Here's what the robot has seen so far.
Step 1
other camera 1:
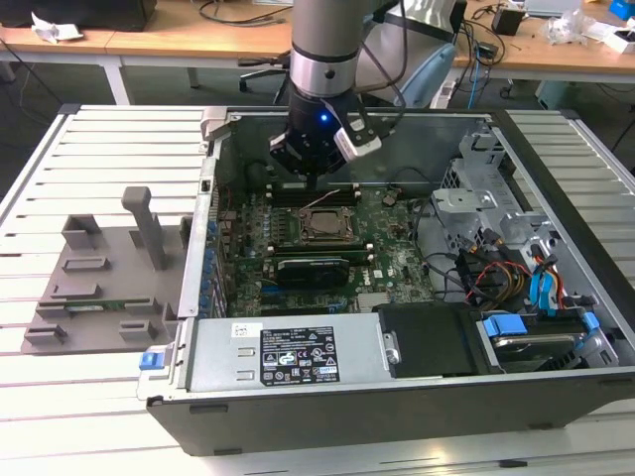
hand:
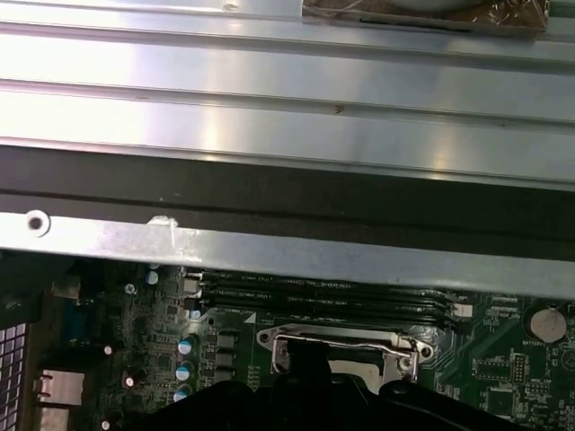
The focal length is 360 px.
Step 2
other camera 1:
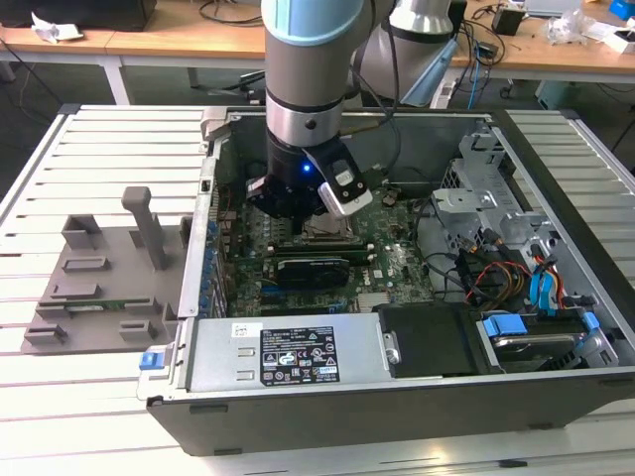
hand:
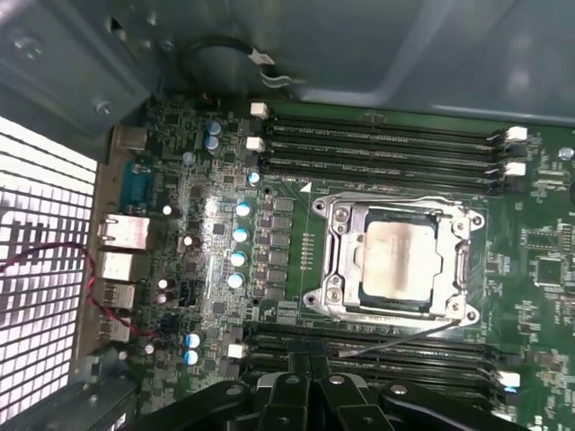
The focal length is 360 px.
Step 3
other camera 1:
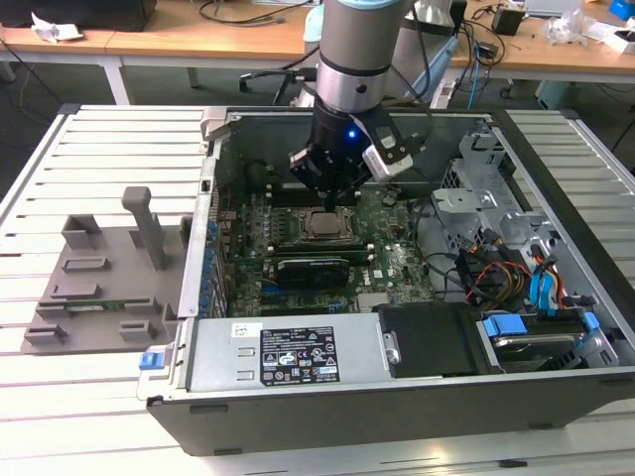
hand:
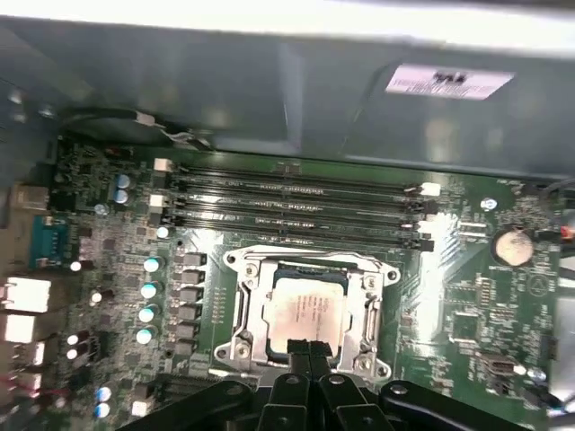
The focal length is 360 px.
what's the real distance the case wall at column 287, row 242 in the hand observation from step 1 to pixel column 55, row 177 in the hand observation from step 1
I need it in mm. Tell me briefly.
~43 millimeters
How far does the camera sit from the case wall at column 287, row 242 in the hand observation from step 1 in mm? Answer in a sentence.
It's roughly 62 millimeters from the lens.
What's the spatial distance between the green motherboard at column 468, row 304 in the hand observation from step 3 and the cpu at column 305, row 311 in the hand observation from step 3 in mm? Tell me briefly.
Just about 96 millimeters.
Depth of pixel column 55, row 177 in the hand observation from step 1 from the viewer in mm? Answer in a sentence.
I'd estimate 63 millimeters.
